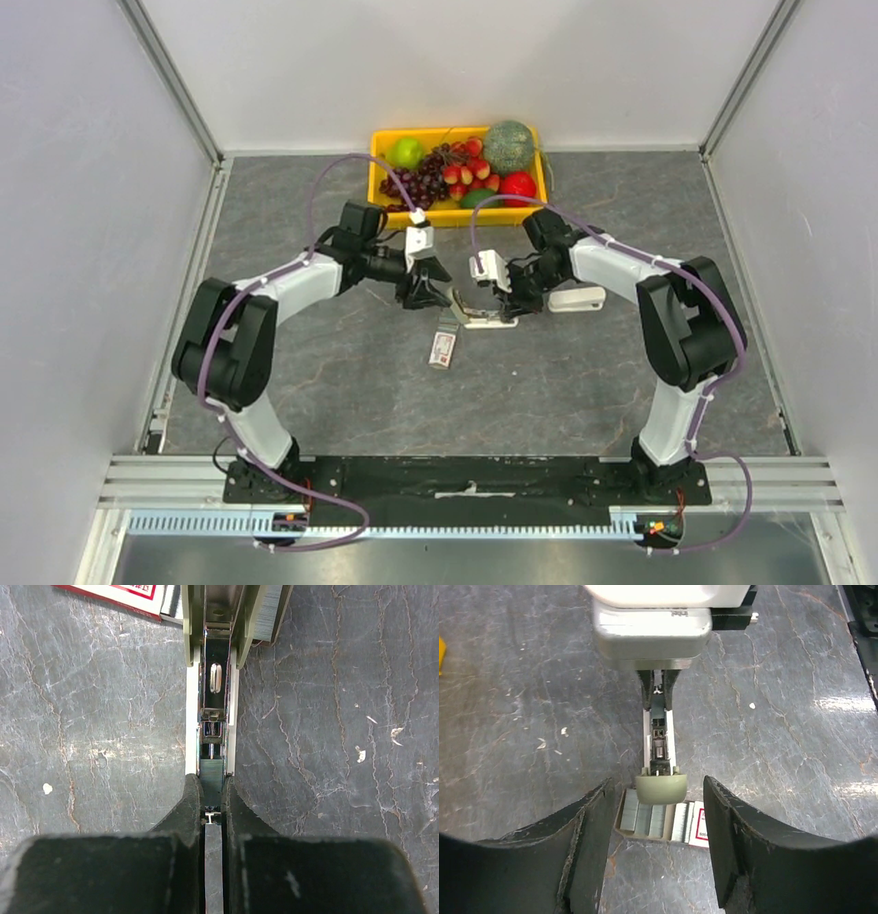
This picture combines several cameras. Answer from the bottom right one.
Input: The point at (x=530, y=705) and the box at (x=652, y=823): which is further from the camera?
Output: point at (x=530, y=705)
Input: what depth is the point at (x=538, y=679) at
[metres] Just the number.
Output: 0.291
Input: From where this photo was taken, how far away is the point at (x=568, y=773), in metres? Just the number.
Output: 0.256
